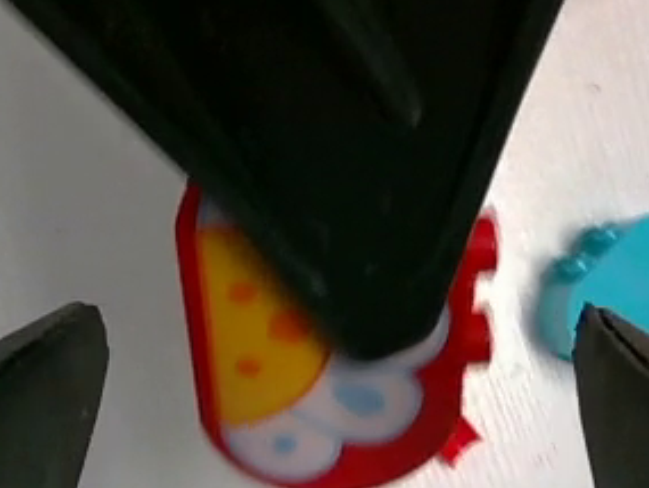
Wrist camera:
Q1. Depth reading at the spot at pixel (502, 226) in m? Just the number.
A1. 0.334

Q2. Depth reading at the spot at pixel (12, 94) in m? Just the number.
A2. 0.320

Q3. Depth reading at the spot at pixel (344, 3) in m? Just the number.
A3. 0.089

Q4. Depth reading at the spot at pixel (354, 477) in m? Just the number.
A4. 0.136

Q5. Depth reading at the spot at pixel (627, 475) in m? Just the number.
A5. 0.112

